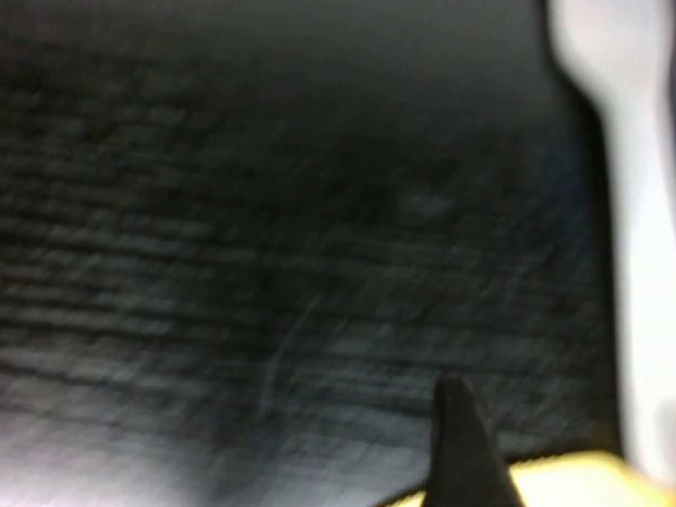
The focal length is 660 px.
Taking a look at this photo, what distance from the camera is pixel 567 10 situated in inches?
6.30

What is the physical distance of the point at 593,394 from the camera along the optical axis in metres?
0.173

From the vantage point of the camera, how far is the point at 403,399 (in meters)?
0.170

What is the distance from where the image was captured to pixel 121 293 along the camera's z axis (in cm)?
16.1

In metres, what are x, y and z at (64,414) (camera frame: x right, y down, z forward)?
(-0.068, 0.040, 0.164)

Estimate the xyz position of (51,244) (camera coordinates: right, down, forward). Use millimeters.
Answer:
(-69, -2, 159)

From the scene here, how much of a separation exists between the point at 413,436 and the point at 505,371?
0.096 feet

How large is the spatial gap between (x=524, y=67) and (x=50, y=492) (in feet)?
0.522

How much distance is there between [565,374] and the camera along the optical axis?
0.172 meters

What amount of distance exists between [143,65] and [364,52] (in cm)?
5.2

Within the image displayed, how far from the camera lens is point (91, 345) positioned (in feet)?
0.532

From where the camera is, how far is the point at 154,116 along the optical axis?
157 millimetres

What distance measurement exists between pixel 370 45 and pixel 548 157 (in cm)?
5.2

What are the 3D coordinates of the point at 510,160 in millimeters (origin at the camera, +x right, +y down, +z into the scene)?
(43, -23, 165)

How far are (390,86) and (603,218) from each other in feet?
0.207

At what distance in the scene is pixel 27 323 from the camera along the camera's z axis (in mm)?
161

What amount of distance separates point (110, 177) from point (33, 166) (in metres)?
0.018

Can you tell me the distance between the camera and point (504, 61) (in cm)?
16.3
